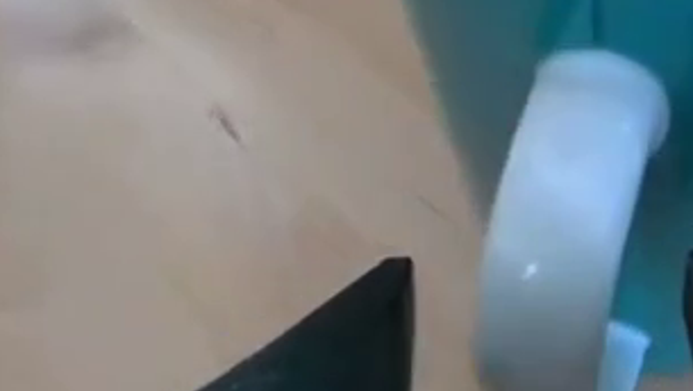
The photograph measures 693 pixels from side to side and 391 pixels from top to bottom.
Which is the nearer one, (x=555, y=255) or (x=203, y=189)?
(x=555, y=255)

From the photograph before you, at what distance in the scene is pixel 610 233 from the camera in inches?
3.18

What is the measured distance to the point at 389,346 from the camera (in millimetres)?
84

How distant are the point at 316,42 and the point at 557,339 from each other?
0.216 meters

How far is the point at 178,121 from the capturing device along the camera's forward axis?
0.880 feet

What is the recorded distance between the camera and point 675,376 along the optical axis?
0.158 meters

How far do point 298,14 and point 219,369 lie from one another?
151 mm

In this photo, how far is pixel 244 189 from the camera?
0.779ft

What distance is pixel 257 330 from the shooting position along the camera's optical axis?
0.201 metres

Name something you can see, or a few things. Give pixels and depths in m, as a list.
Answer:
- white handle (557, 246): 0.080 m

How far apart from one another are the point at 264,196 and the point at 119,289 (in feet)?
0.156

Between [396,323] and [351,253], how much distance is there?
0.400 feet

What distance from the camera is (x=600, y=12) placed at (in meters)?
0.083

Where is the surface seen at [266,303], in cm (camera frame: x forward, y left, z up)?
(20.6, 2.0, -2.9)

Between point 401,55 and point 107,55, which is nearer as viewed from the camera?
point 401,55

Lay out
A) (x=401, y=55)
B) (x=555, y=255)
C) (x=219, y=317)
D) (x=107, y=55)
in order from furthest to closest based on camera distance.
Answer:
(x=107, y=55), (x=401, y=55), (x=219, y=317), (x=555, y=255)

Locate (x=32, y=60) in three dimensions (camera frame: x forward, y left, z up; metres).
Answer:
(0.318, 0.122, 0.054)

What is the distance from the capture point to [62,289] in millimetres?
230
